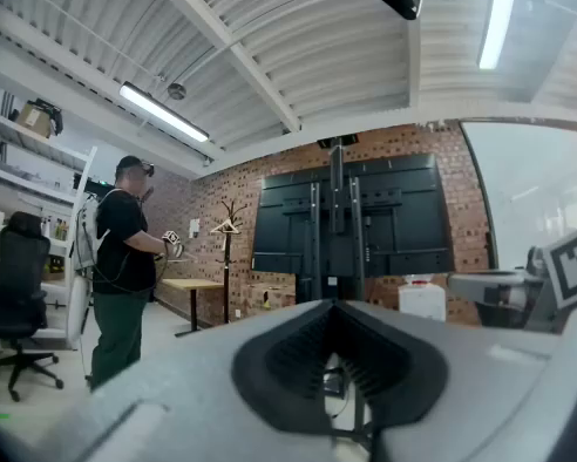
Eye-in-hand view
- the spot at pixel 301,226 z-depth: 38.9 inches
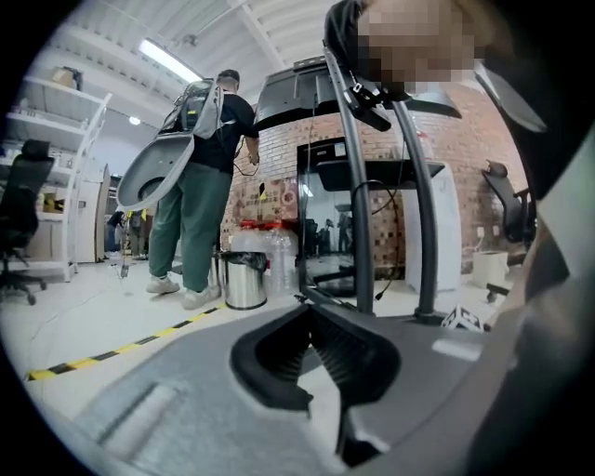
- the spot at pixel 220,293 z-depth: 30.5 inches
